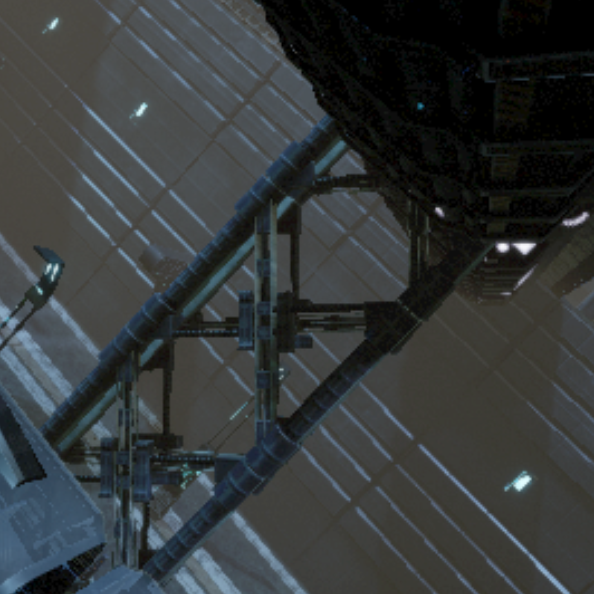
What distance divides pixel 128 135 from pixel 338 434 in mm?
13119

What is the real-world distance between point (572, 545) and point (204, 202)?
1568cm

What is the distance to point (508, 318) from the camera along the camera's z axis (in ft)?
72.7

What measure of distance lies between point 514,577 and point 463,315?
25.1ft

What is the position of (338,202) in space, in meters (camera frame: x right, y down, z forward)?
(1.28, -3.21, 23.61)

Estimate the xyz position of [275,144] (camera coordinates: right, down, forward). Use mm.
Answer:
(-812, -5327, 24266)

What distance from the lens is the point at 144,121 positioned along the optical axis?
84.5 feet

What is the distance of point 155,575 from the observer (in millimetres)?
10141

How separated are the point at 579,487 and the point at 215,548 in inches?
416

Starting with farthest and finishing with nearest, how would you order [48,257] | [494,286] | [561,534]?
[561,534] > [494,286] > [48,257]

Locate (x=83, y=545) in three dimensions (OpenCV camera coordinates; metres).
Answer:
(-2.37, 2.71, 7.88)

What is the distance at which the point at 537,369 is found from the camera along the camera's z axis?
71.9 ft

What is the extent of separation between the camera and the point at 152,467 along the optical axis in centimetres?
1131

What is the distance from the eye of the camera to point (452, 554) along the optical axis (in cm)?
2215

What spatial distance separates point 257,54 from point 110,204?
7576 mm

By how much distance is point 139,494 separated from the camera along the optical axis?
404 inches

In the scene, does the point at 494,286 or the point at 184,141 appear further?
the point at 184,141

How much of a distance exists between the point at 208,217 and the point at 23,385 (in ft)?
28.7

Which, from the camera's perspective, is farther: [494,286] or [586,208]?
[494,286]

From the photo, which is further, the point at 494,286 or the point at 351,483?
the point at 351,483

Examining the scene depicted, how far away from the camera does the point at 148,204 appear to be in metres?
25.4

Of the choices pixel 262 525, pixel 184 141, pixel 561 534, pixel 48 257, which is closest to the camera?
pixel 48 257

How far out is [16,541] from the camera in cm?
1389
